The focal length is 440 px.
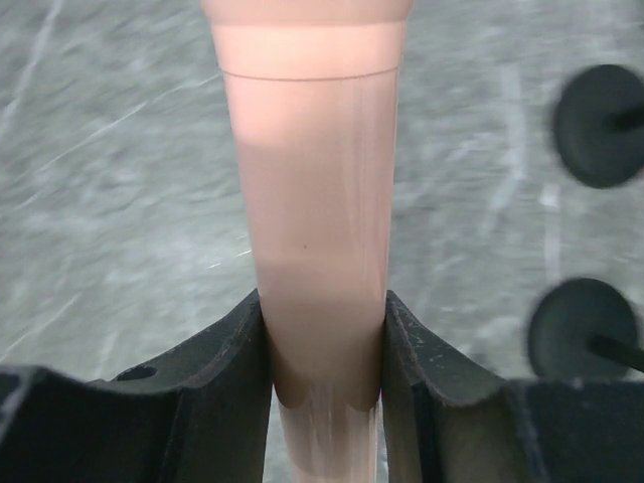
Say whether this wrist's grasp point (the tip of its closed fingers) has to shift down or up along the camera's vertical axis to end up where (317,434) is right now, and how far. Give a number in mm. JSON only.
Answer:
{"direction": "down", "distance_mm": 39}

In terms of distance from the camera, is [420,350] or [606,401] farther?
[420,350]

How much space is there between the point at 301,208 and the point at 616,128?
1.253 ft

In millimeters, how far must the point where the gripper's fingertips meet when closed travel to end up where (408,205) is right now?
231

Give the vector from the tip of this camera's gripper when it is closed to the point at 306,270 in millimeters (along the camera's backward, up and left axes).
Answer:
(52, 12, 7)

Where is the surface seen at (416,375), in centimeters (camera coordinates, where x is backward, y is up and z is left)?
(-7.6, -2.4, -1.7)

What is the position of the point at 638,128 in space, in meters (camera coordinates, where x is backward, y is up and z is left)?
(-0.362, 0.100, -0.279)

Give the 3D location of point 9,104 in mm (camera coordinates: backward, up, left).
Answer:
(-338, 103, 233)

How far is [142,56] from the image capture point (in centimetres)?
34.5

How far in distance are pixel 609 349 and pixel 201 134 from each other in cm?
37.2

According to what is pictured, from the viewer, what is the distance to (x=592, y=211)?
14.91 inches

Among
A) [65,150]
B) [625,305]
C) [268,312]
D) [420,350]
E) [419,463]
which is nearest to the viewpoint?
[419,463]

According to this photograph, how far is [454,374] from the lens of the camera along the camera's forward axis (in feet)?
0.247

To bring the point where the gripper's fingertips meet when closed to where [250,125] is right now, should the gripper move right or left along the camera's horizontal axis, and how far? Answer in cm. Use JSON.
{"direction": "left", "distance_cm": 1.7}

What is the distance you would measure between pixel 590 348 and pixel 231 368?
379mm

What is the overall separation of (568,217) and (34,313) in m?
0.448

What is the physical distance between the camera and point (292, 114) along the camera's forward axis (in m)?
0.079

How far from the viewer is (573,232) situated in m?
0.378

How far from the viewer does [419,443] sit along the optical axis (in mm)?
65

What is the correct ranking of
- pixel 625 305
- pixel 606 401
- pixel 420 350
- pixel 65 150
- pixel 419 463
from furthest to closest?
1. pixel 625 305
2. pixel 65 150
3. pixel 420 350
4. pixel 419 463
5. pixel 606 401

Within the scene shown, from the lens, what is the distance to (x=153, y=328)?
0.350m

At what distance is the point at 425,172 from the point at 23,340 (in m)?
0.343

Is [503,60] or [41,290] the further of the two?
[503,60]

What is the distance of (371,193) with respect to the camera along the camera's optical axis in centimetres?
9.2

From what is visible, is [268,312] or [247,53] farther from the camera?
[268,312]

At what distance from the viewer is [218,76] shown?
35.0cm
